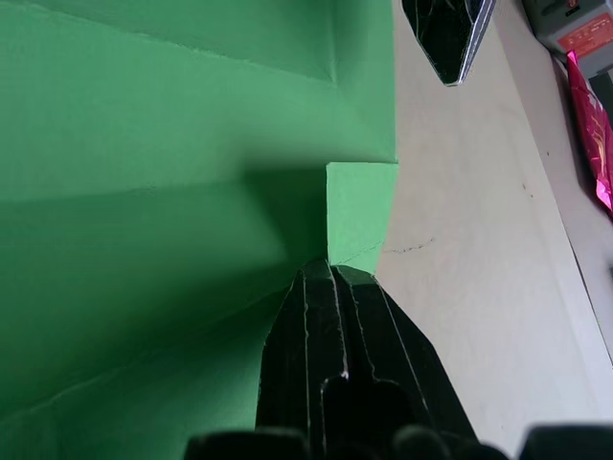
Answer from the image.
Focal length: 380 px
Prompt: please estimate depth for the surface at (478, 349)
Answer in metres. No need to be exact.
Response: 0.15 metres

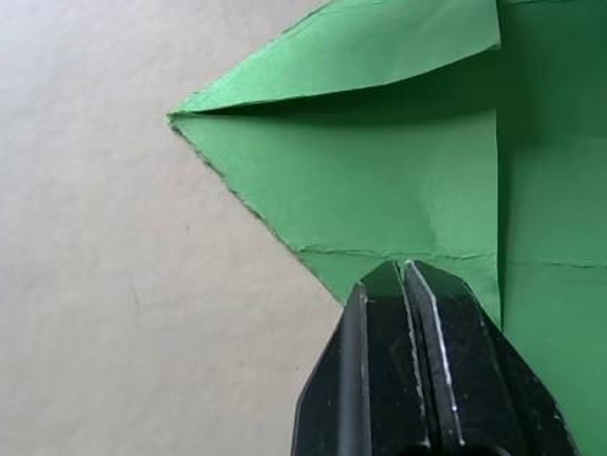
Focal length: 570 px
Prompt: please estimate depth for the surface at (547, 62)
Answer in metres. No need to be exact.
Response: 0.12 metres

